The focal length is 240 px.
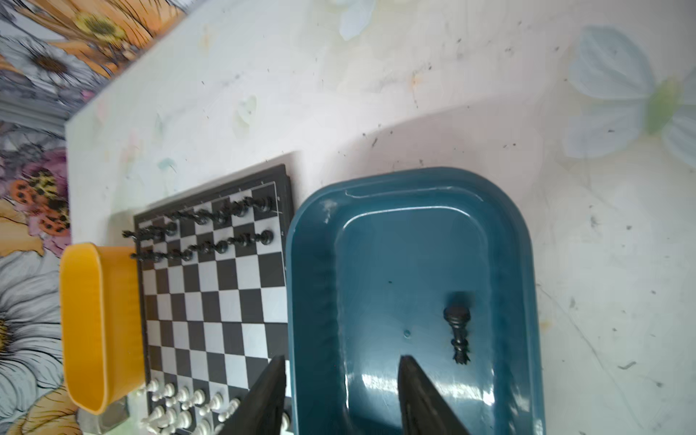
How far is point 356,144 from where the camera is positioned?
246 millimetres

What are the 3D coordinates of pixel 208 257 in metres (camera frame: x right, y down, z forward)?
(-0.173, 0.032, 0.317)

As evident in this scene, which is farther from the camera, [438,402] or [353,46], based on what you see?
[353,46]

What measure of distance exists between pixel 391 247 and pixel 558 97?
159 millimetres

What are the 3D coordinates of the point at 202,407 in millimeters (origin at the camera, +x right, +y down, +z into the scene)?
(-168, 201, 295)

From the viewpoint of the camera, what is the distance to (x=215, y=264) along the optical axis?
1.022 feet

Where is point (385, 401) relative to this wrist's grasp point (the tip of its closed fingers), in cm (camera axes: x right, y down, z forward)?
(4.3, 9.9, 13.4)

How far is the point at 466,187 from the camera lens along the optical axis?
0.156m

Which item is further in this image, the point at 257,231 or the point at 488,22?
the point at 257,231

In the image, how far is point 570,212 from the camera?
171 mm

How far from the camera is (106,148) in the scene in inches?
19.46

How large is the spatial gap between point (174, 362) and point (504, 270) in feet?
1.400

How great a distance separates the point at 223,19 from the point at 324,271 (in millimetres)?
355

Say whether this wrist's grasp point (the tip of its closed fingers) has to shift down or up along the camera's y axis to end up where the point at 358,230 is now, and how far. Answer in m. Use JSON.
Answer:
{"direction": "up", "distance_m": 0.050}

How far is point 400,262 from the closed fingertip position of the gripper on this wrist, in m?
0.140

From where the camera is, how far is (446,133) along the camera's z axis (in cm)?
20.8

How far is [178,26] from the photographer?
382 millimetres

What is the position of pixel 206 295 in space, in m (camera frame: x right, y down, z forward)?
(-0.176, 0.080, 0.319)

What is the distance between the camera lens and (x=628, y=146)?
159 millimetres

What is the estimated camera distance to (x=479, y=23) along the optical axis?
0.648 ft

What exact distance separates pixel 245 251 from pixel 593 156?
31.7cm

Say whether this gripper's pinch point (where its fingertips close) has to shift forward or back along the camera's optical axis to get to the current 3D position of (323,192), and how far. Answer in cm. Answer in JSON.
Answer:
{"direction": "forward", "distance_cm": 9.0}

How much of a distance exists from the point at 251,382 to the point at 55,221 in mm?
701

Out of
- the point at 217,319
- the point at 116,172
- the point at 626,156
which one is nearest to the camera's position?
the point at 626,156

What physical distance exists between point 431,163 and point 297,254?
0.452ft

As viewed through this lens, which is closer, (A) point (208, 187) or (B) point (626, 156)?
(B) point (626, 156)

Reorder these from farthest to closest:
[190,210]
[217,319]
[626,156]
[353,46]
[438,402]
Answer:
[190,210], [217,319], [353,46], [626,156], [438,402]
